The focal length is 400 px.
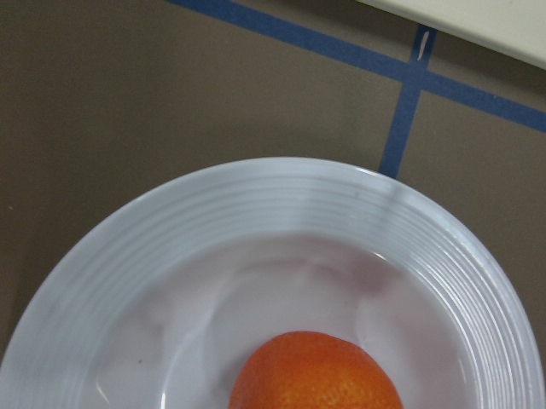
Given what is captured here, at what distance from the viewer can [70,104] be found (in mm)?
176

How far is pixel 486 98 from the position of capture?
20.3cm

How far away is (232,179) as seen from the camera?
150 mm

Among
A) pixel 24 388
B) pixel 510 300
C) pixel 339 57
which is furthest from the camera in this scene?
pixel 339 57

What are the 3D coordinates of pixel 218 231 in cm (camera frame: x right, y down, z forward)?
(-2.1, 0.9, 15.3)

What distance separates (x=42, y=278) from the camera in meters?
0.174

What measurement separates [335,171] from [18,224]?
0.138 m

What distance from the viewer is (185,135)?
0.182 metres

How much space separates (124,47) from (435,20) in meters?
0.145

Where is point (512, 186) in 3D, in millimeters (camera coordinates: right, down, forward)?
(123, -11, 204)

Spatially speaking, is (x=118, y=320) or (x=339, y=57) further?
(x=339, y=57)

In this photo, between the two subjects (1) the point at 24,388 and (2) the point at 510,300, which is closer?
(1) the point at 24,388

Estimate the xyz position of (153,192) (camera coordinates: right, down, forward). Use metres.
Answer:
(-0.044, -0.005, 0.145)

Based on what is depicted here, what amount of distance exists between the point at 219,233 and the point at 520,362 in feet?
0.447

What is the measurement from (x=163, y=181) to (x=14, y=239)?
6.8 centimetres

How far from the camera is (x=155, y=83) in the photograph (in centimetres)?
18.1

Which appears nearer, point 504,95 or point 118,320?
point 118,320

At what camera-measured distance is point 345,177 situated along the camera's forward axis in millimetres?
155

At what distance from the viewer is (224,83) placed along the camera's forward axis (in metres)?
0.185

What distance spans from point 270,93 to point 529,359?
0.530 ft

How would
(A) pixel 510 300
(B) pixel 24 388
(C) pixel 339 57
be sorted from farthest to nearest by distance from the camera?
1. (C) pixel 339 57
2. (A) pixel 510 300
3. (B) pixel 24 388

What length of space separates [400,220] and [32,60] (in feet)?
0.565

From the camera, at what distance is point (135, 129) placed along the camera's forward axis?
0.588ft
